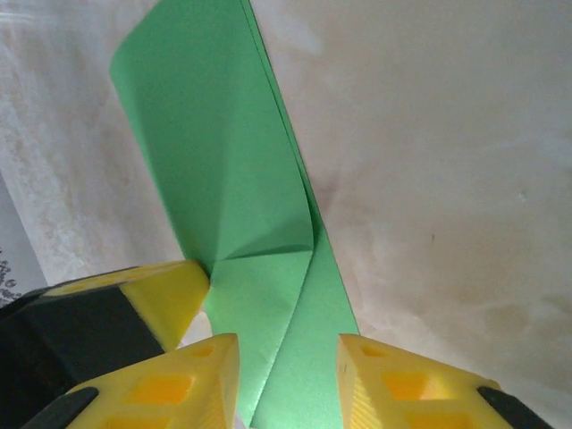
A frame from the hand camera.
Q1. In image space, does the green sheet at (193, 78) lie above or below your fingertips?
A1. In the image, the green sheet at (193, 78) is above the fingertips.

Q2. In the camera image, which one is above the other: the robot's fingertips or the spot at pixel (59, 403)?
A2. The robot's fingertips appear above the spot at pixel (59, 403) in the camera image.

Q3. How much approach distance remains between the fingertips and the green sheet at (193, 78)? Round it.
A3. 3 inches more.

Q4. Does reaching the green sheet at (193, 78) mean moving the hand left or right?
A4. Left.

